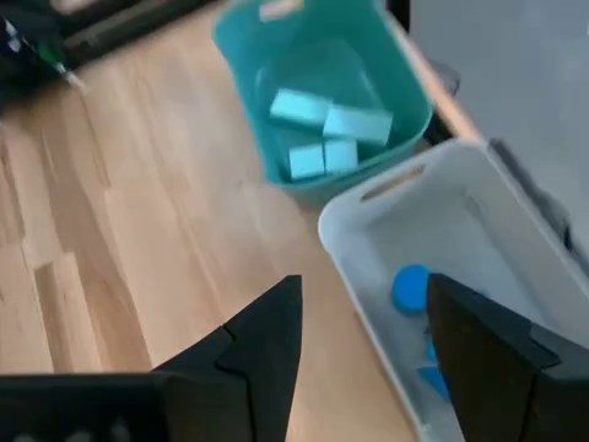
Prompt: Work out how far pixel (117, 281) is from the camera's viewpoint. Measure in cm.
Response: 40.1 centimeters

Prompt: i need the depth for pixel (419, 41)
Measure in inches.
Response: 56.9 inches

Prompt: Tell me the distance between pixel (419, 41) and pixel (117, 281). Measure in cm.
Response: 142.4 centimeters

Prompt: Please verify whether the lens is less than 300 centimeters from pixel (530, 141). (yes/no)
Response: yes

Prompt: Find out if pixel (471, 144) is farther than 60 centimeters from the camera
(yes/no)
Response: no

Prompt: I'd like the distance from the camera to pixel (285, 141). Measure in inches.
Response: 16.2 inches

